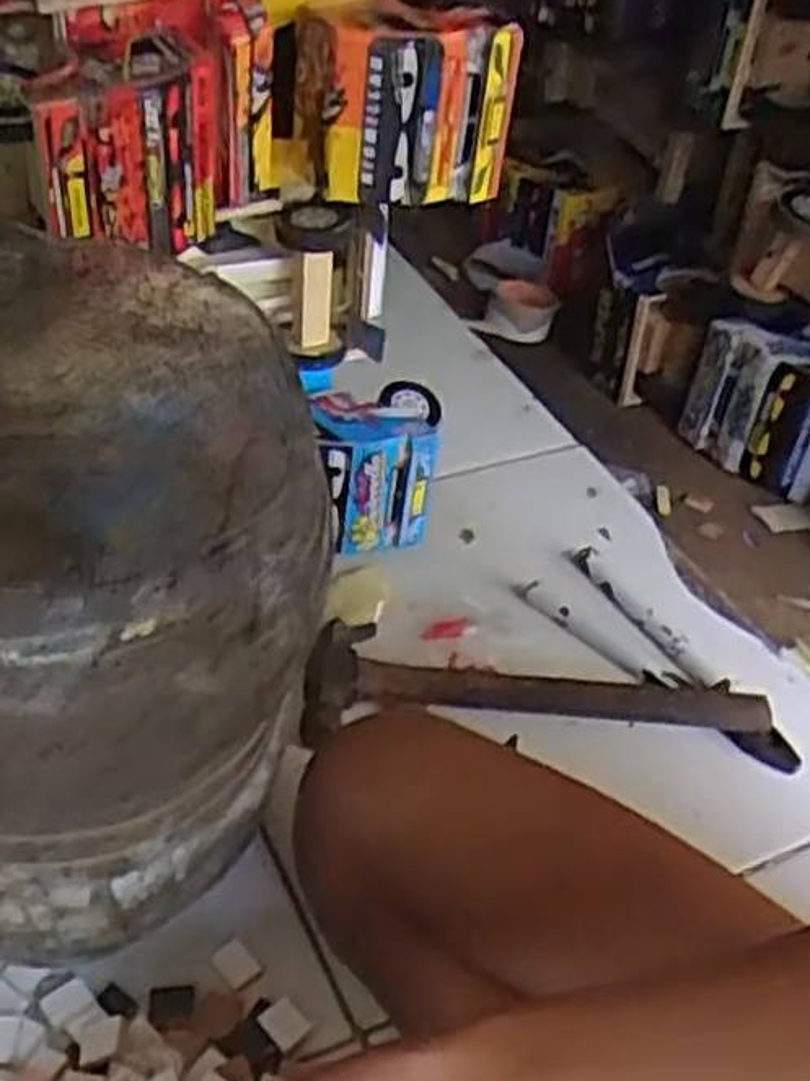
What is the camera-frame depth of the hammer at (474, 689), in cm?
77.5
